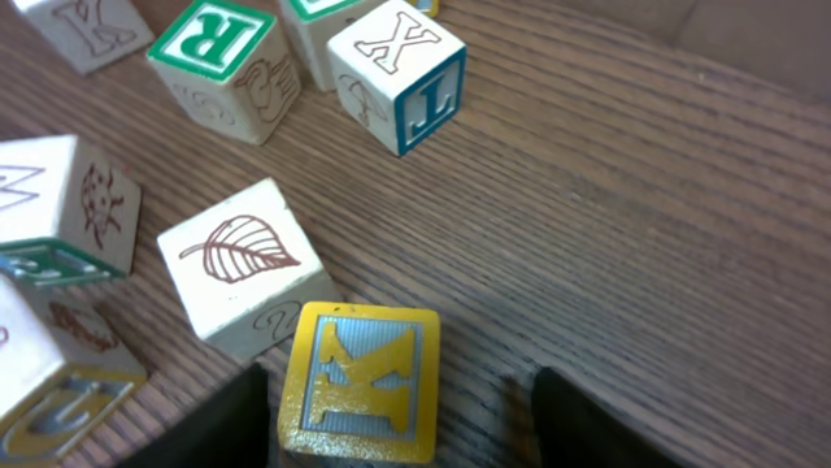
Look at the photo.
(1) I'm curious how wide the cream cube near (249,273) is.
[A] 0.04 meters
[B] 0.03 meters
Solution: [B]
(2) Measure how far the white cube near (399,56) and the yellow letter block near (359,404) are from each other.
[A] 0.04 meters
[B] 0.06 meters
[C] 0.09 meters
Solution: [C]
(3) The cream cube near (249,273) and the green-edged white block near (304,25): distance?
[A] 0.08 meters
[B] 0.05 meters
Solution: [A]
